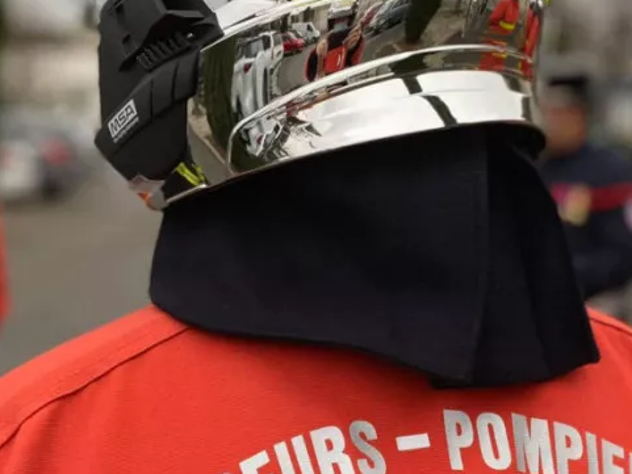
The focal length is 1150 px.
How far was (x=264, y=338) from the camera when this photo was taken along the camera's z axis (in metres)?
1.00

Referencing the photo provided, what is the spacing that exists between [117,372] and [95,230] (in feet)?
53.7

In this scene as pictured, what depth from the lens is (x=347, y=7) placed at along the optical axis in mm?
1012

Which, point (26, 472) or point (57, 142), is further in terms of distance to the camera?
point (57, 142)

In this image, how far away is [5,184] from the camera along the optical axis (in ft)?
68.3

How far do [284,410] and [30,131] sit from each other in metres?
24.3

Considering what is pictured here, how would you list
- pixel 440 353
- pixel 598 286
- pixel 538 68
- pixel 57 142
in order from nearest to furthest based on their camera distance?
pixel 440 353
pixel 538 68
pixel 598 286
pixel 57 142

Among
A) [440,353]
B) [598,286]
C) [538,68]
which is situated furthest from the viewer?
[598,286]

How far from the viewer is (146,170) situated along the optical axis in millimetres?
1139

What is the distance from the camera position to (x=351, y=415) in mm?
993

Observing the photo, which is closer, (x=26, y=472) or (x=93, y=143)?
(x=26, y=472)

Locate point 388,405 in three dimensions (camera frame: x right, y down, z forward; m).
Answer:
(0.06, 0.15, 1.00)

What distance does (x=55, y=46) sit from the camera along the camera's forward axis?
45.5 meters

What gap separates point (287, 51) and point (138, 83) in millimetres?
190

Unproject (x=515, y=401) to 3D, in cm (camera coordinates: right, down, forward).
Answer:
(18, 15, 104)

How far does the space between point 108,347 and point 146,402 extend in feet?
0.23

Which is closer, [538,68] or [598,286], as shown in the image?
[538,68]

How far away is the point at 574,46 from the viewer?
32.2m

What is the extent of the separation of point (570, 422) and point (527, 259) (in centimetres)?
16

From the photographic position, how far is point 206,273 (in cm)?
103

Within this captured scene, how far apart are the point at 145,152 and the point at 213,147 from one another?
104mm

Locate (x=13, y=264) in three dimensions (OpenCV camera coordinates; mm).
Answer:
(-3412, 313, 13165)

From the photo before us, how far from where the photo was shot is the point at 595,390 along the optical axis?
1094 millimetres
